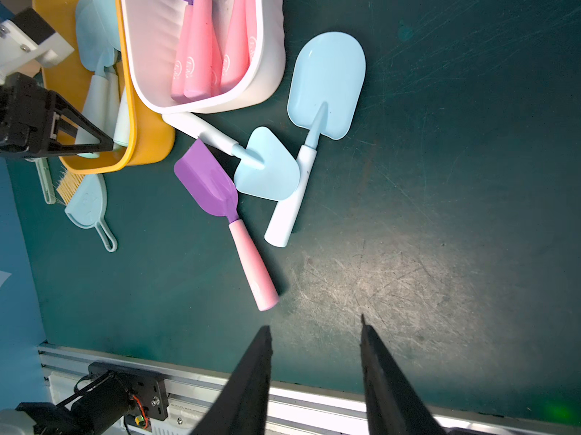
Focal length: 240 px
The approach-axis offset between the TCP and the pale blue plastic toy shovel at x=331, y=62 is 20cm.
Distance from the claw tips to the white storage box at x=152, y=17 is estimated at 35cm.
From the hand's current position, the purple shovel at x=203, y=177 is to the left.
The purple shovel at x=203, y=177 sits 30cm from the camera.
The lateral and vertical move bringing the gripper in line with the pale blue plastic toy shovel at x=331, y=62 is 2cm to the right and 10cm up.
